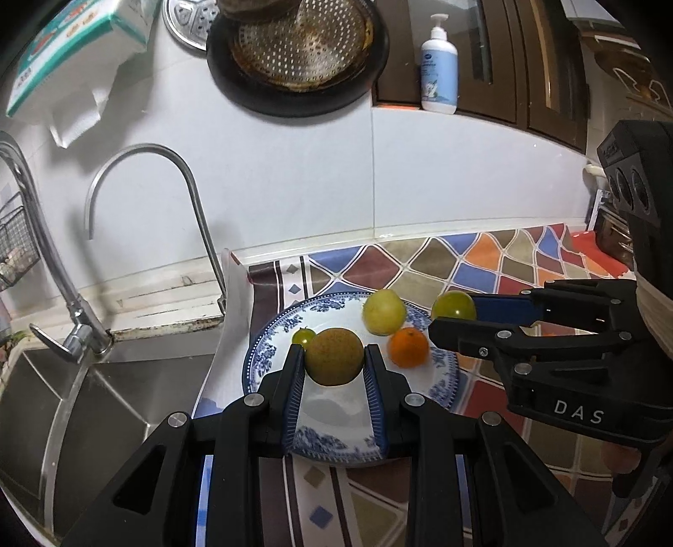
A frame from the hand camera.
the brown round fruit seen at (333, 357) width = 2.6 cm
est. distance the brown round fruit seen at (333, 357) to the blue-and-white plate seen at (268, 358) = 17.8 cm
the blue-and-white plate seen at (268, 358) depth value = 26.3 cm
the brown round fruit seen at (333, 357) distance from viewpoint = 10.6 cm
